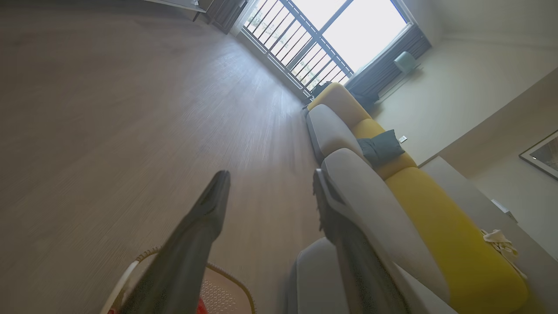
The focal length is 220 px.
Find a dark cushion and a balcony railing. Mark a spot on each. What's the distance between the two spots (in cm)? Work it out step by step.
Dark cushion: pixel (382, 149), depth ≈ 199.6 cm
Balcony railing: pixel (280, 29), depth ≈ 319.5 cm
Offset across the image ≈ 204.5 cm
Depth offset = 319.5 - 199.6 = 119.9 cm
Total distance = sqrt(offset across the image^2 + depth offset^2) = sqrt(204.5^2 + 119.9^2) = 237.1 cm
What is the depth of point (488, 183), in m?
1.794
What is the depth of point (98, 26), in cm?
100.2
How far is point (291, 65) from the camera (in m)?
3.447
